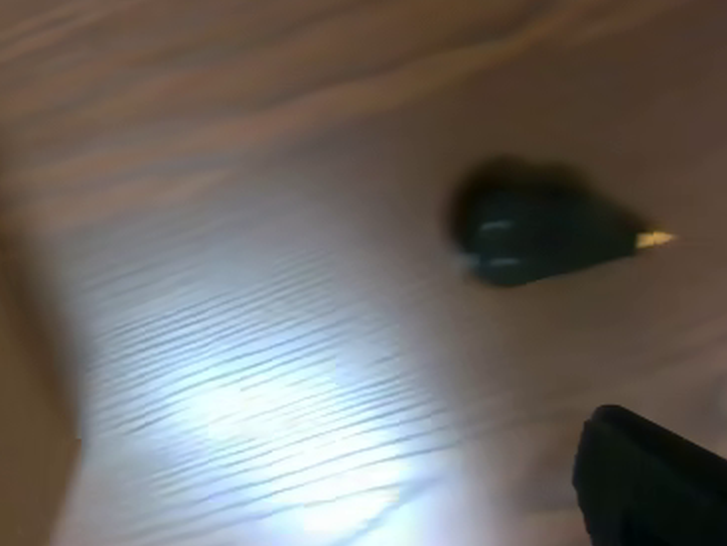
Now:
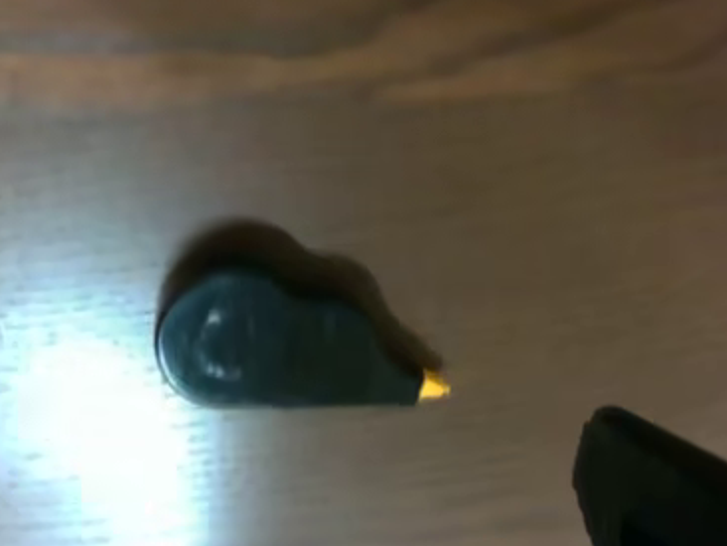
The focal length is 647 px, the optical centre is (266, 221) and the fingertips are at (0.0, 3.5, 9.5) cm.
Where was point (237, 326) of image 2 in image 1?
[506, 230]
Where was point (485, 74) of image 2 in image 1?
[635, 6]
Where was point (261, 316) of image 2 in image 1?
[519, 219]
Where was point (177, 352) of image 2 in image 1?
[473, 256]
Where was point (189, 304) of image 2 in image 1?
[470, 224]
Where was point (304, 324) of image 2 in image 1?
[551, 217]
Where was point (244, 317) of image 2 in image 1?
[509, 223]
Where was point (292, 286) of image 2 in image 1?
[535, 194]
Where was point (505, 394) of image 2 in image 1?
[704, 231]
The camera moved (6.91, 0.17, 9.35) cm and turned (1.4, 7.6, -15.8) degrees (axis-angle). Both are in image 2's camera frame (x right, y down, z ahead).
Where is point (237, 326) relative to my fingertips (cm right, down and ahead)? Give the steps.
Same point in image 1: (506, 230)
Lens distortion: small
Without the rotation = (506, 230) rotated by (-1.4, -7.6, 15.8) degrees = (401, 296)
Shift in x = 401 - 237 = 164 px
Pixels from centre = 401 - 266 = 135 px
Depth = (focal length * move right - pixels from centre * move ahead) / shift = (647 * 6.91 - 135 * 9.35) / 164 = (4470.77 - 1262.25) / 164 = 3208.52 / 164 = 19.6 cm
Right of the camera = (x - centre x) * depth / focal length = (237 - 266) * 19.6 / 647 = -0.9 cm
Down from the camera = (y - centre y) * depth / focal length = (326 - 221) * 19.6 / 647 = 3.2 cm
From the fingertips = (right, down, depth) - fingertips = (-0.9, 3.2, 19.6) - (0.0, 3.5, 9.5) = (-0.9, -0.3, 10.1) cm
If I closed now, would that point be between the fingertips? no
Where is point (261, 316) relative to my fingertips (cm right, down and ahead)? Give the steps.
Same point in image 1: (519, 219)
Lens distortion: small
Without the rotation = (519, 219) rotated by (-1.4, -7.6, 15.8) degrees = (415, 289)
Shift in x = 415 - 261 = 154 px
Pixels from centre = 415 - 266 = 149 px
Depth = (focal length * move right - pixels from centre * move ahead) / shift = (647 * 6.91 - 149 * 9.35) / 154 = (4470.77 - 1393.15) / 154 = 3077.62 / 154 = 20.0 cm
Right of the camera = (x - centre x) * depth / focal length = (261 - 266) * 20.0 / 647 = -0.2 cm
Down from the camera = (y - centre y) * depth / focal length = (316 - 221) * 20.0 / 647 = 2.9 cm
From the fingertips = (right, down, depth) - fingertips = (-0.2, 2.9, 20.0) - (0.0, 3.5, 9.5) = (-0.2, -0.6, 10.5) cm
If I closed now, would that point be between the fingertips? no
